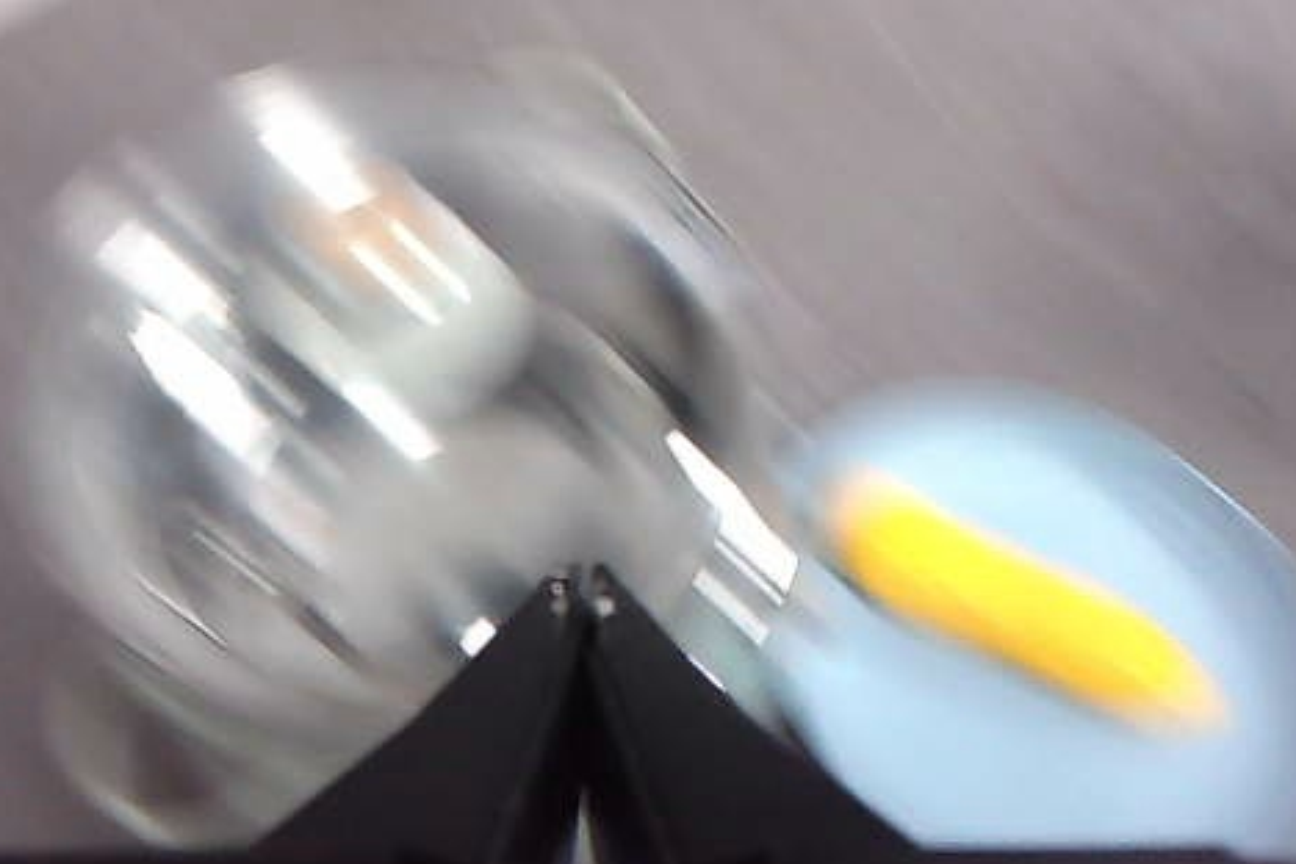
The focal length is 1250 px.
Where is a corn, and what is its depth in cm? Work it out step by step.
Pixel: (1017, 602)
Edges: (998, 660), (1049, 562)
Span in pixels = √((1049 - 998)² + (660 - 562)²) = 110 px
Actual span ≈ 4.3 cm
Distance = focal length · actual span / span in pixels = 1250 · 4.3 / 110 = 48.9 cm
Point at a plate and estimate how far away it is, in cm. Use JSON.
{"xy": [978, 751], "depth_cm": 45.3}
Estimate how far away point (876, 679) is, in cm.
47.1
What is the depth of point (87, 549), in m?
0.38
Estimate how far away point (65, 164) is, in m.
0.67
